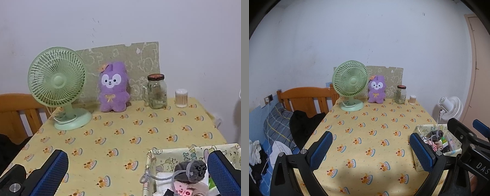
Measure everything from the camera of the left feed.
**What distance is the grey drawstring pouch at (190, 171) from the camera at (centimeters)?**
24.5 centimeters.

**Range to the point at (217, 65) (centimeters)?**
73.0 centimeters.

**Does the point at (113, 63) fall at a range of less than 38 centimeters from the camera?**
No.

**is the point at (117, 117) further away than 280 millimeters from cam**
Yes.

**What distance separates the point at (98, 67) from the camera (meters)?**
0.796 meters.

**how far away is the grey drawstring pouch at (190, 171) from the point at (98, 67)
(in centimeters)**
65.2 centimeters.

